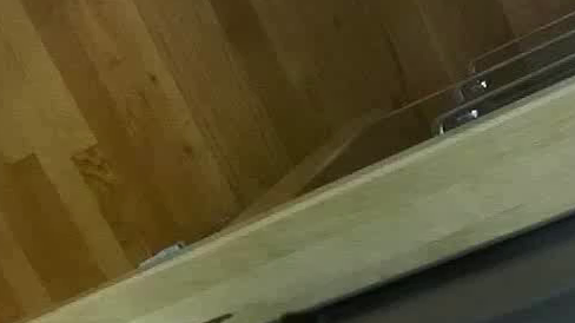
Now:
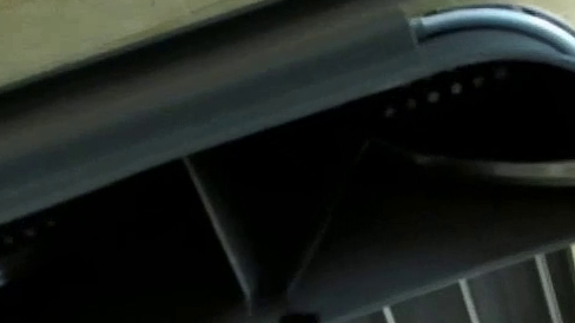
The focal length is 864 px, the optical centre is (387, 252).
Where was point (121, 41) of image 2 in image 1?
[436, 242]
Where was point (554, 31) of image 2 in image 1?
out of view
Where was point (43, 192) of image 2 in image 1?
out of view
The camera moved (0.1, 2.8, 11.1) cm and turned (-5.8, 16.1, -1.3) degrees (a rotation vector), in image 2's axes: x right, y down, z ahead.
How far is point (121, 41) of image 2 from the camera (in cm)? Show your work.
In image 1: (436, 242)
Lens distortion: small
With the camera's turn undone = (436, 242) rotated by (5.8, -16.1, 1.3) degrees = (190, 151)
Parallax in y = 151 - 41 = 110 px
Pixels from centre = 151 - 252 = -101 px
Depth = (focal length · move down - pixels from centre · move ahead) / parallax = (864 · 2.8 - (-101) · 11.1) / 110 = (2419.2 - (-1121.1)) / 110 = 3540.3 / 110 = 32.2 cm
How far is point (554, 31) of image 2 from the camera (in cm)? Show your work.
In image 1: out of view, so can't triangulate
Estimated depth ≈ 21.6 cm
